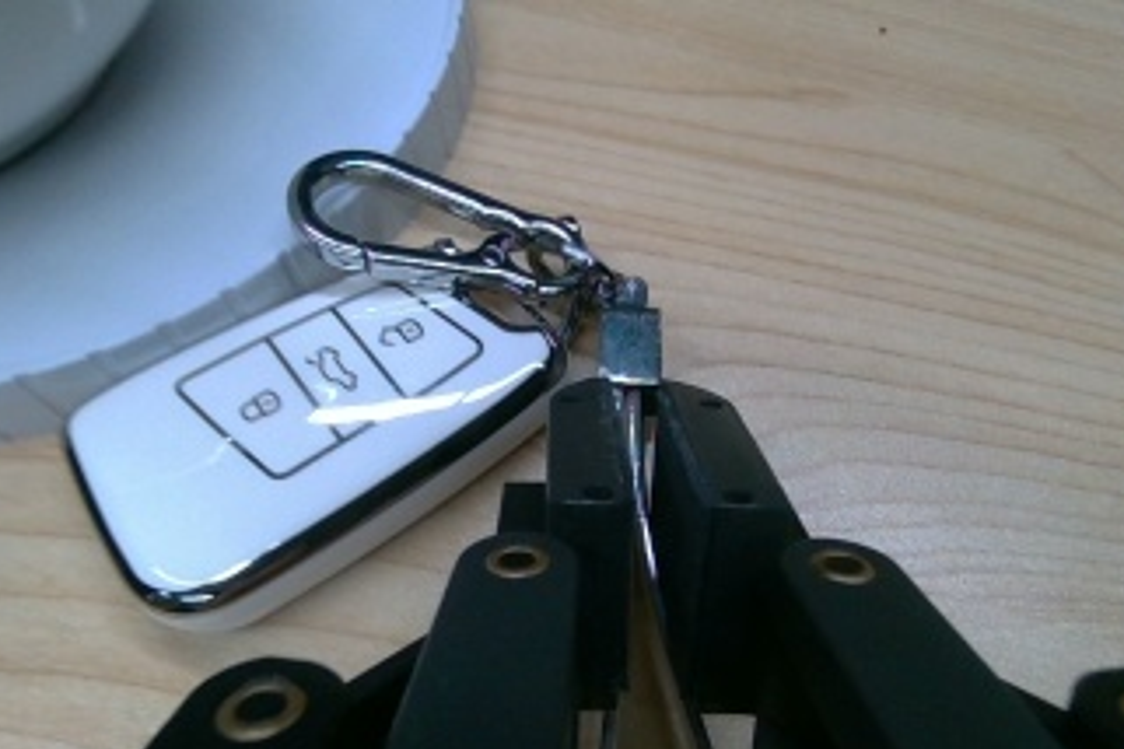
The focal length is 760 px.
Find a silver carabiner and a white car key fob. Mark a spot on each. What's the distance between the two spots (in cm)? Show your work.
Silver carabiner: at (540, 236), depth ≈ 11.2 cm
White car key fob: at (260, 456), depth ≈ 10.0 cm
Difference across the image ≈ 4.8 cm
Depth difference = 11.2 − 10.0 = 1.2 cm
Straight-line distance = √(difference across the image² + depth difference²) = √(4.8² + 1.2²) = 4.9 cm
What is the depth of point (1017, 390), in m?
0.126
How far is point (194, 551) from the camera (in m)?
0.095
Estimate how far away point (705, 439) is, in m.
0.087
